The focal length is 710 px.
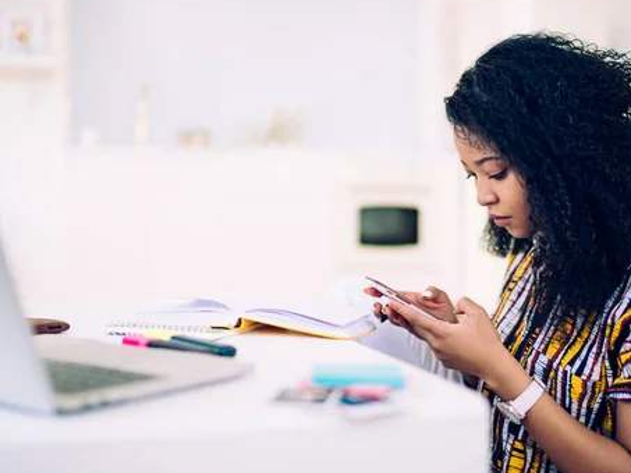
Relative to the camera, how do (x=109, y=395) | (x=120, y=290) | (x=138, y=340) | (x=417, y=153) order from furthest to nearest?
(x=417, y=153) > (x=120, y=290) > (x=138, y=340) > (x=109, y=395)

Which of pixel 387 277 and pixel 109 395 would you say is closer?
pixel 109 395

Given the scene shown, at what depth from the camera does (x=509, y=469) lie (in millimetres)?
903

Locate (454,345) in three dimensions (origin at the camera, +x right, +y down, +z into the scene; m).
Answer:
(0.15, 0.12, 0.77)

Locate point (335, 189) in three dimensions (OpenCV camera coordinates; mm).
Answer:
(98, -235, 3572)

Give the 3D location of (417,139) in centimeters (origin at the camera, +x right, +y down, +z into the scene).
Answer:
(62, -59, 434)

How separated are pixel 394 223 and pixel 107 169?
4.74ft

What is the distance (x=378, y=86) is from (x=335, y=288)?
3150 millimetres

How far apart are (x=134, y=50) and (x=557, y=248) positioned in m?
3.42

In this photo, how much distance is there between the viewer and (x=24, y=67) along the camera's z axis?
339 cm

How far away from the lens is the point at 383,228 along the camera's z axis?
3616mm

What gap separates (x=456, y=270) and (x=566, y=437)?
2.94 m

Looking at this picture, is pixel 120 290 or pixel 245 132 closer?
pixel 120 290

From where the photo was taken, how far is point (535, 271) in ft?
3.32

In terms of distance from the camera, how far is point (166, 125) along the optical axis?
395 centimetres

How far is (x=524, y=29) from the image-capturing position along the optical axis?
3.48 metres

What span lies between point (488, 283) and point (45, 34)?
8.14ft

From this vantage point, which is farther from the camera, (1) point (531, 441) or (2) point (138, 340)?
(1) point (531, 441)

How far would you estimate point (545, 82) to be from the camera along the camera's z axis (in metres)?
0.94

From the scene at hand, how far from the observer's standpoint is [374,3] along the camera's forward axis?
4251 millimetres

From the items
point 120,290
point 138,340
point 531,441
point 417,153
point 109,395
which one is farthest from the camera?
point 417,153

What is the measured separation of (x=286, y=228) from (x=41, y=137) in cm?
127

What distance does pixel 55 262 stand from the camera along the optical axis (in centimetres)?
332
